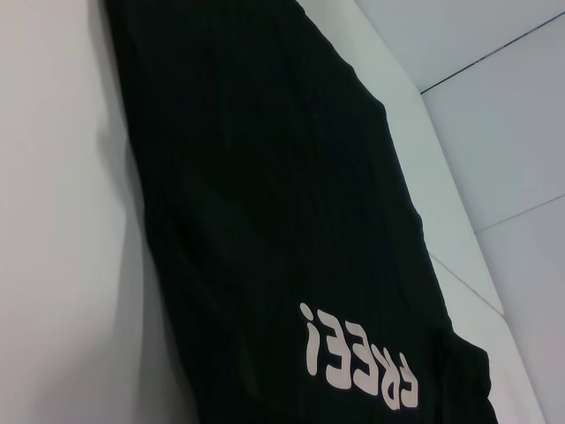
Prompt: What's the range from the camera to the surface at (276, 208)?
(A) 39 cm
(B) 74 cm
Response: (A)

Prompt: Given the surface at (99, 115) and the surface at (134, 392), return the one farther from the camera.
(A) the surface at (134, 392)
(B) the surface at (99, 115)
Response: (B)

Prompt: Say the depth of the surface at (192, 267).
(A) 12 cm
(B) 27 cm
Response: (B)

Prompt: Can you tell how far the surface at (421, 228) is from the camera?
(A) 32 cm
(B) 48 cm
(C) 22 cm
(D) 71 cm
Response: (D)

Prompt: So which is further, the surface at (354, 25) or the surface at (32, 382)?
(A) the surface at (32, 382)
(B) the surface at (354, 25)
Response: (B)

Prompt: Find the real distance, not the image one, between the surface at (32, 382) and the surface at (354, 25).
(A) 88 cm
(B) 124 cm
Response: (A)

